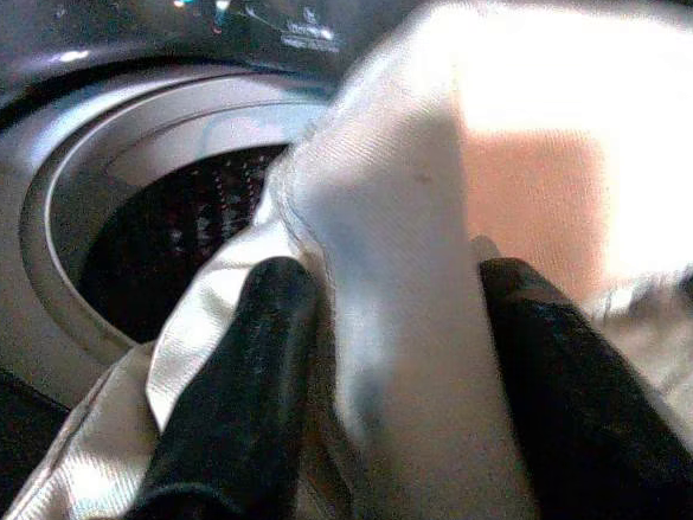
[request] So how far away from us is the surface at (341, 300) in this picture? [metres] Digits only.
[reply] 0.083
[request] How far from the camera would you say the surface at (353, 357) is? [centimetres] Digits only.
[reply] 7.7
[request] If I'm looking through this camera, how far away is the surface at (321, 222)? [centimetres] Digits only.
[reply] 8.8
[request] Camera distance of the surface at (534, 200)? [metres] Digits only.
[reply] 0.108
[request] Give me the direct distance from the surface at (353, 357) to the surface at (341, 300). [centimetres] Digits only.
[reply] 1.1
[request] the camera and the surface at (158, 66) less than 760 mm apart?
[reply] yes
